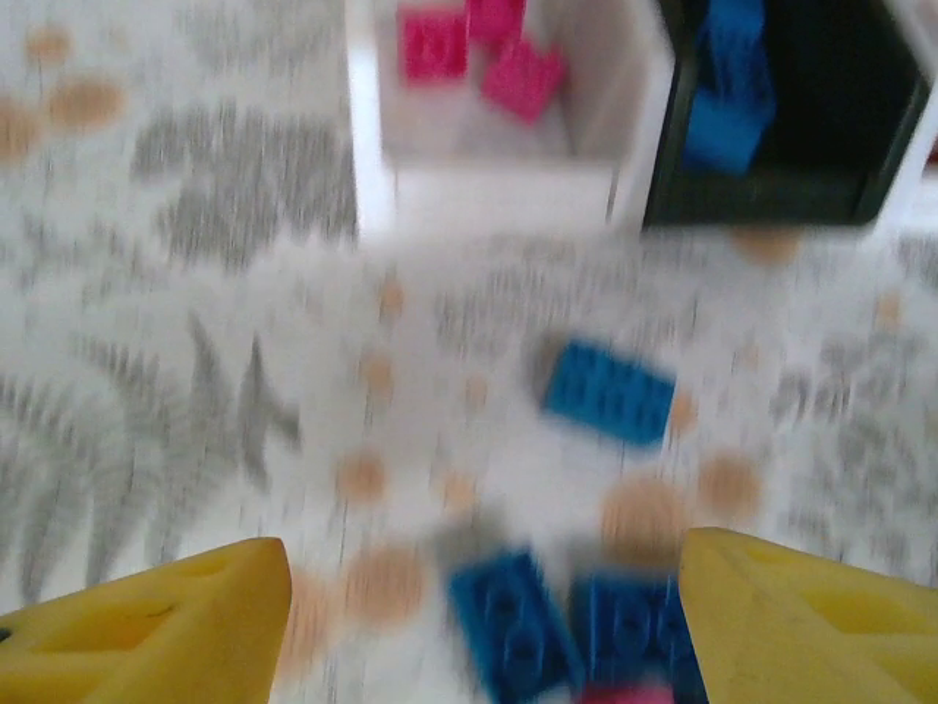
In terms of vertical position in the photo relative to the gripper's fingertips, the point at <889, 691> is further down.
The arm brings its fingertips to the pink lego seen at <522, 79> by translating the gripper 0.02 m to the right, 0.07 m up and 0.24 m forward.
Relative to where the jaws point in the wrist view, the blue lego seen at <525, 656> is 0.10 m down.
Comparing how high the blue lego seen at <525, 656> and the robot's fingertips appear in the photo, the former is lower.
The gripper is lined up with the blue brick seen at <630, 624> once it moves 0.05 m to the right and 0.10 m down.
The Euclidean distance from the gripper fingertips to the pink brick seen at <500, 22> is 0.28 m.
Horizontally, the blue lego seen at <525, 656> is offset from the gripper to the right.
